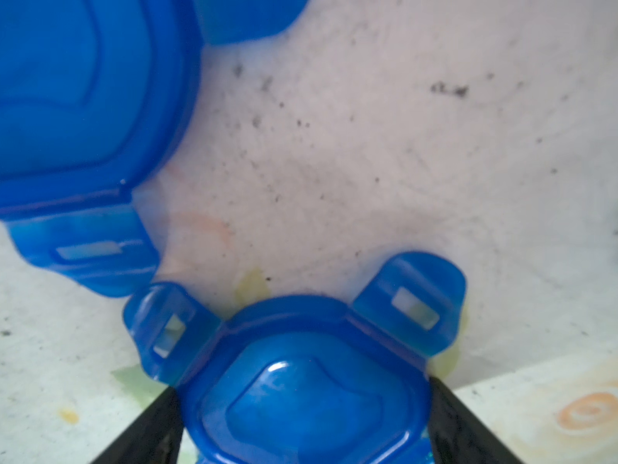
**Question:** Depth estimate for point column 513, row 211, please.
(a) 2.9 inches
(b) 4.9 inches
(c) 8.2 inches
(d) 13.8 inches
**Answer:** a

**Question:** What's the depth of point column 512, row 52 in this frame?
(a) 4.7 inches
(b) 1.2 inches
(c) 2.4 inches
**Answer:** c

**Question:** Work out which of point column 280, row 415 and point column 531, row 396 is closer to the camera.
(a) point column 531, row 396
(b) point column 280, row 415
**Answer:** b

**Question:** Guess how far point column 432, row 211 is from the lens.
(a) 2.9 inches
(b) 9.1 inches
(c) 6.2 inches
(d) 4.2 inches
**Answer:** a

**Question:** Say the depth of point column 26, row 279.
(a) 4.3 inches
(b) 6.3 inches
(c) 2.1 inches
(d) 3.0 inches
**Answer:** d

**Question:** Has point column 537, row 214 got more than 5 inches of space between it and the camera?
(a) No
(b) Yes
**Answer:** a

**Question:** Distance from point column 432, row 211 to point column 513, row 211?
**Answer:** 0.9 inches

